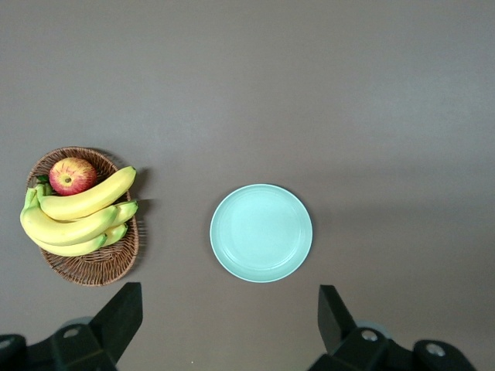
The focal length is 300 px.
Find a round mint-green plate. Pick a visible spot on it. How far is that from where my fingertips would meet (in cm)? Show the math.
Where the fingertips would meet: pixel (231, 302), depth ≈ 16.4 cm
Round mint-green plate: pixel (260, 228), depth ≈ 60.2 cm
Ahead = object depth − fingertip depth = 60.2 − 16.4 = 43.8 cm
Right of the fingertips ≈ 3.1 cm
Down from the fingertips ≈ 1.7 cm
Straight-line distance = √(ahead² + right² + down²) = √(43.8² + 3.1² + 1.7²) = 43.9 cm
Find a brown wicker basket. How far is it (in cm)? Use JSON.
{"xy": [98, 268], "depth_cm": 61.4}
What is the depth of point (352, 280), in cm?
61.5
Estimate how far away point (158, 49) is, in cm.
56.0
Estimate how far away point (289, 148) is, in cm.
58.2
